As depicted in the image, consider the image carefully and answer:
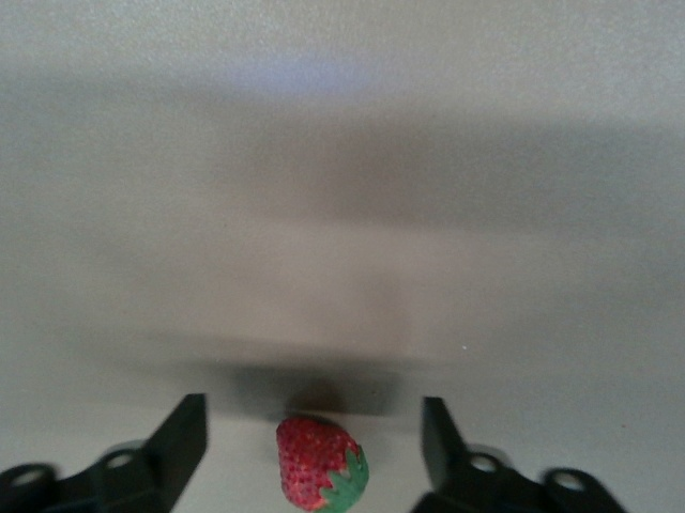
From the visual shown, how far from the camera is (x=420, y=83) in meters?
0.119

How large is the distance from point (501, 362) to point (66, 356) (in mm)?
167

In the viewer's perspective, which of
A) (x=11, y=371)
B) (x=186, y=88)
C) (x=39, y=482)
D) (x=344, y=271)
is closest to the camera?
(x=39, y=482)

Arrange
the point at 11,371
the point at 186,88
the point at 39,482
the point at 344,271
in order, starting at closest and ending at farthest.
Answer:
the point at 39,482 → the point at 186,88 → the point at 344,271 → the point at 11,371

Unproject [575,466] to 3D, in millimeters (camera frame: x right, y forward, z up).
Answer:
(98, 175, -89)

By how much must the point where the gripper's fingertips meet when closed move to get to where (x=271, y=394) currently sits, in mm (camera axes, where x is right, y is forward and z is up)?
(-19, 0, 5)

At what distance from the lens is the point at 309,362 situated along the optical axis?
0.158 m

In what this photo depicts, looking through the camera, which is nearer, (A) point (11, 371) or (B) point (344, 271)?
(B) point (344, 271)

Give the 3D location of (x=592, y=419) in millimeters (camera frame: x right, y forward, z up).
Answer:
(99, 165, -65)

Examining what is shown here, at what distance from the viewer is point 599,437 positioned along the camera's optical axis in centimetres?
16.8

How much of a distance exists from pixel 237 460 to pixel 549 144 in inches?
6.77

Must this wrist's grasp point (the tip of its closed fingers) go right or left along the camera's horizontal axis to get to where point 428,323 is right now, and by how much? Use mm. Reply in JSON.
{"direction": "right", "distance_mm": 41}

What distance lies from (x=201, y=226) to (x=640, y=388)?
0.572ft

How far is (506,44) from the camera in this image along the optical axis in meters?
0.114

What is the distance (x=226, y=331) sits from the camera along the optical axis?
0.153m

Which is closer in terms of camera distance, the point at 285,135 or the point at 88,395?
the point at 285,135

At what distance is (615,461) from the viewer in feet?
0.568

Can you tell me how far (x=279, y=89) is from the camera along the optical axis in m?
0.121

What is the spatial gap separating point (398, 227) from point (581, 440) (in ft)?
0.399

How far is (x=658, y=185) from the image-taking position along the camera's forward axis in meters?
0.128

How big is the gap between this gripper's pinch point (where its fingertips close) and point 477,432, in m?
0.066

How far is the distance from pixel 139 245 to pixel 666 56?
17.0cm

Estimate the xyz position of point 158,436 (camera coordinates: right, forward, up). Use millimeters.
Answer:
(-55, 122, -53)

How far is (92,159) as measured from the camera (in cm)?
13.0

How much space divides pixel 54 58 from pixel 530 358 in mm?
184

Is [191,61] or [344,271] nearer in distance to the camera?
[191,61]

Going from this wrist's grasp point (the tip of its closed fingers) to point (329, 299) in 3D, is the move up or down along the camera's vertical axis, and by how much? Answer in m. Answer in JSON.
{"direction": "up", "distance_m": 0.045}
